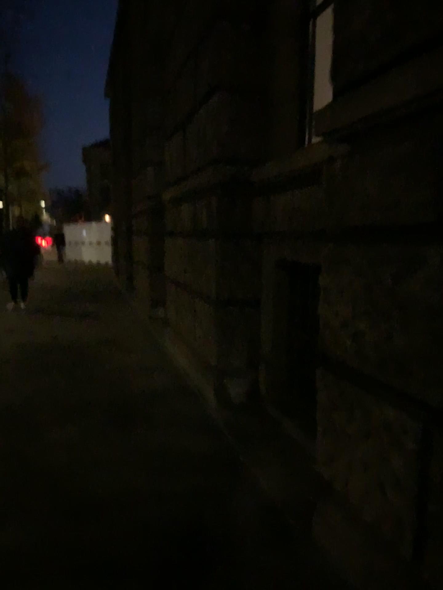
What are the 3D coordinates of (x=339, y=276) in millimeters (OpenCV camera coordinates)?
(450, -45, 1879)

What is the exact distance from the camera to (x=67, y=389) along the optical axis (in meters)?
4.15

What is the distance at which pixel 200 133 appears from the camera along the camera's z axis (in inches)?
157

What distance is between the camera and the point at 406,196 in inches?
57.6

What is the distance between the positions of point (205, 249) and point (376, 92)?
8.48ft

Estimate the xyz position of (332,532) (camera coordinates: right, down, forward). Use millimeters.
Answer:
(441, 964, 1954)

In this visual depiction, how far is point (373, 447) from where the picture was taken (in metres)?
1.66

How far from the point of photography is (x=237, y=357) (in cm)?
372

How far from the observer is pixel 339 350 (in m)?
1.88

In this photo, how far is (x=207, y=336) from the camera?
4.12m

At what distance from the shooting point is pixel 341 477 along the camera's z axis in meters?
1.89

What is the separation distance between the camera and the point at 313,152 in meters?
2.61

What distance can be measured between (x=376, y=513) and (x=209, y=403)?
2.23 metres

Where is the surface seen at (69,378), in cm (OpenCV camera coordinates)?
(-137, 81, 448)
